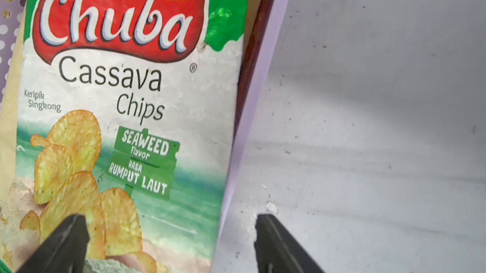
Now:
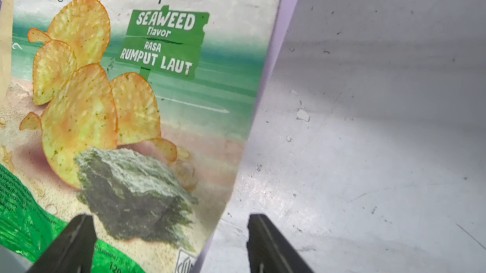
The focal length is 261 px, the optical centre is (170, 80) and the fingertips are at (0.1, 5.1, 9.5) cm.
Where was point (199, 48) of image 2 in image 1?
[172, 173]
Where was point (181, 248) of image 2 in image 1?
out of view
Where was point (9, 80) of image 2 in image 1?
[13, 176]
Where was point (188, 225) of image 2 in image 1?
out of view
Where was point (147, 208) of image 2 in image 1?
out of view
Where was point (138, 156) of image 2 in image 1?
[123, 267]
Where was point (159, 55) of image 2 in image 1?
[140, 175]
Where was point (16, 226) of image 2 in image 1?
out of view
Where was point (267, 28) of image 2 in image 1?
[225, 163]
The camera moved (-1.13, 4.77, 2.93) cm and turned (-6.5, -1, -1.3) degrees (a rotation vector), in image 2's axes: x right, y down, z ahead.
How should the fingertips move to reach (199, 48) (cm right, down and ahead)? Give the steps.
Same point in image 1: (172, 173)
Lens distortion: small, but non-square pixels can throw off triangulation
Estimated depth ~ 12.8 cm
Right of the camera ~ 1.4 cm
Down from the camera ~ -1.4 cm
Offset = (right, down, depth) - fingertips = (1.4, -1.4, 12.8) - (0.1, 5.1, 9.5) = (1.3, -6.5, 3.3) cm
Is that point where the fingertips would close? no
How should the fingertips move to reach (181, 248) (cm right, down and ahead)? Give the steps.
Same point in image 1: out of view, so can't triangulate
Estimated depth ~ 12.7 cm
Right of the camera ~ 0.5 cm
Down from the camera ~ 7.6 cm
Offset = (right, down, depth) - fingertips = (0.5, 7.6, 12.7) - (0.1, 5.1, 9.5) = (0.4, 2.5, 3.2) cm
Is that point where the fingertips would close? no
